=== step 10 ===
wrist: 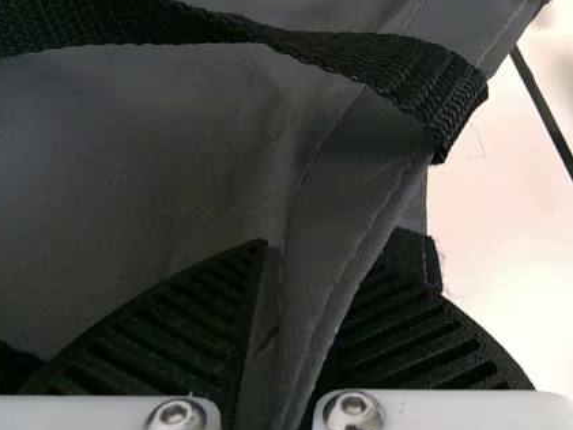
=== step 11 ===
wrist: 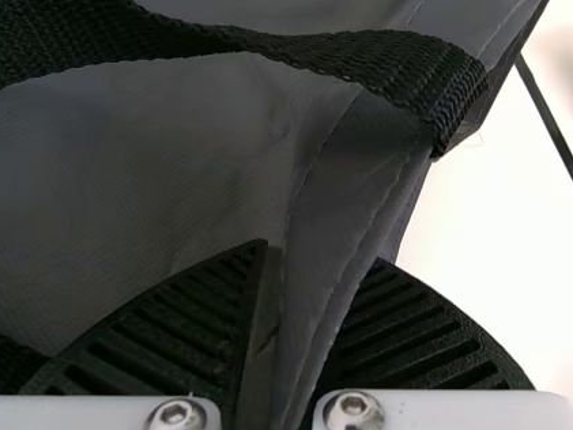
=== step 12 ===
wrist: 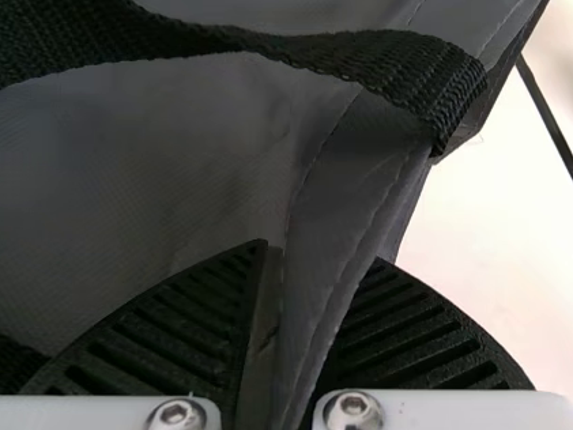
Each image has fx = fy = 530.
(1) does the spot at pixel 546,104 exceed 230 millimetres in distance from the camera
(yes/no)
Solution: Yes.
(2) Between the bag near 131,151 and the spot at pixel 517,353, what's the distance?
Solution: Roughly 344 millimetres.
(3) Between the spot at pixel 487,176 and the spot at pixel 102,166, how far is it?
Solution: Roughly 348 millimetres.
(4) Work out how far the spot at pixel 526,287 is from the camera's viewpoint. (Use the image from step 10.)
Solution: Roughly 433 millimetres.
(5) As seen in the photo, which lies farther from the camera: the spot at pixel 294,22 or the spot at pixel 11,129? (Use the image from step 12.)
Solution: The spot at pixel 294,22.
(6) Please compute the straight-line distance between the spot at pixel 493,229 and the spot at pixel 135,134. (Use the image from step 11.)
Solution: Roughly 328 millimetres.
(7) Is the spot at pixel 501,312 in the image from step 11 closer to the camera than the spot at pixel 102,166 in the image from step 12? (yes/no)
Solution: No.
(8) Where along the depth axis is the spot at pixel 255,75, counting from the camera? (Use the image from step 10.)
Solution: Roughly 234 millimetres.
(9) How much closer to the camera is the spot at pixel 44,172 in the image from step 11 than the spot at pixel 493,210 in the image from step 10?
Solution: 242 millimetres.
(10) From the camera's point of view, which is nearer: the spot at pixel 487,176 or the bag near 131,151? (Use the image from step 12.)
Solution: The bag near 131,151.
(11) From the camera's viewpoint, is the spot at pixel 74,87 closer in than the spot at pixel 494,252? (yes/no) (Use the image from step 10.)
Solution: Yes.
